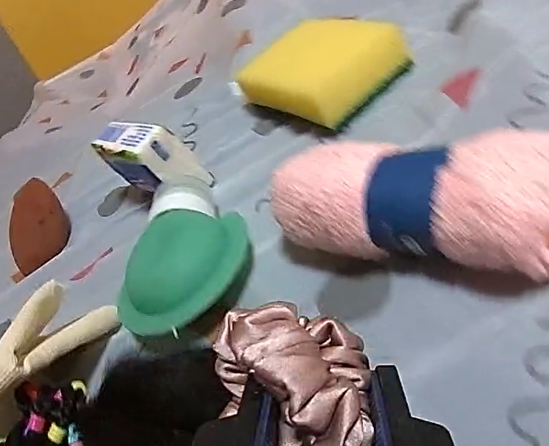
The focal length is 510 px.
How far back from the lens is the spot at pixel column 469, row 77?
It's about 235 mm away.
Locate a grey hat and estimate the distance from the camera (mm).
I don't see the grey hat anywhere in the frame.
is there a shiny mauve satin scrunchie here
yep
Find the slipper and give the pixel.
I can't find the slipper in this picture.
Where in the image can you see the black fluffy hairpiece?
column 159, row 408
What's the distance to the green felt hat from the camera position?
215 mm from the camera.
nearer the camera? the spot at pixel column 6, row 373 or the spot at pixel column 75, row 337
The spot at pixel column 6, row 373 is closer.
